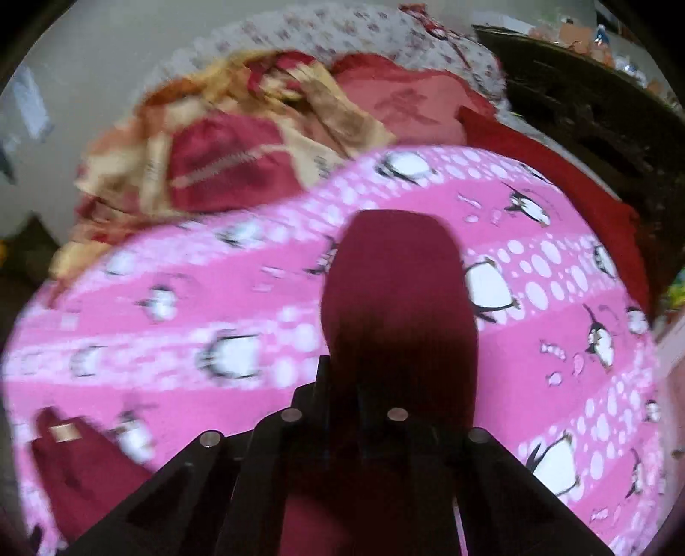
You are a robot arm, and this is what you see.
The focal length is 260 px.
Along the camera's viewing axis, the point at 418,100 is 0.423 m out.
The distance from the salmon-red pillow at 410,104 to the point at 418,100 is 0.023 m.
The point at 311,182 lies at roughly 0.451 m from the camera.
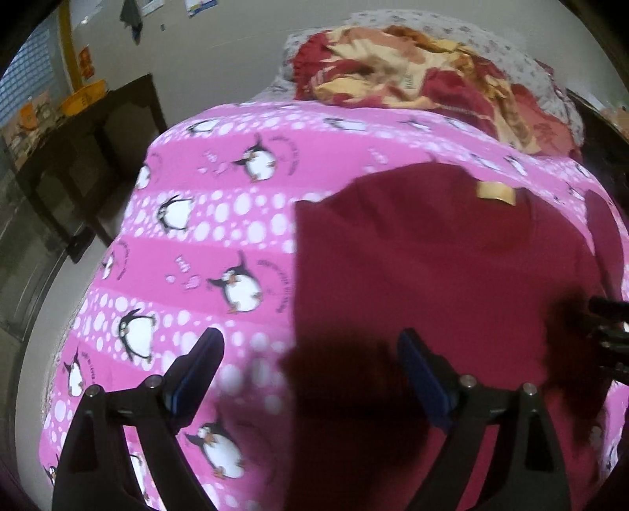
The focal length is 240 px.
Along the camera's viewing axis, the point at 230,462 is 0.125 m out.
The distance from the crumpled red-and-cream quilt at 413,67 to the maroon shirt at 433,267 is 0.625 m.
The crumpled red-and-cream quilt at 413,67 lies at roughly 0.447 m from the camera.
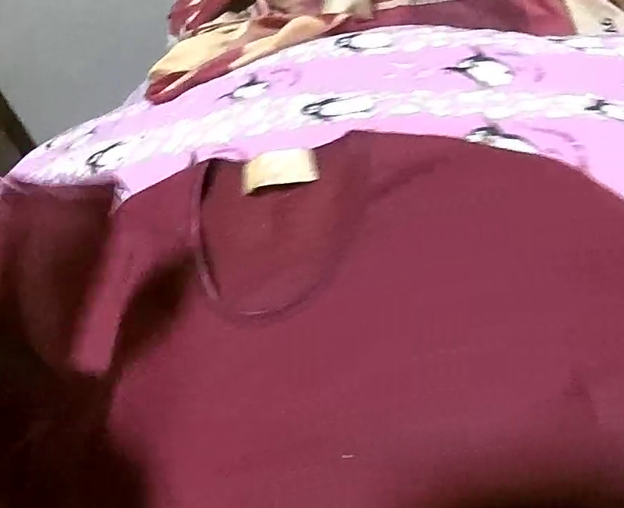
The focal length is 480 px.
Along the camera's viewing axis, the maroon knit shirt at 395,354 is 0.202 m out.
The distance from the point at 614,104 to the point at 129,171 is 0.352 m.
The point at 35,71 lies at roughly 1.419 m from the camera.
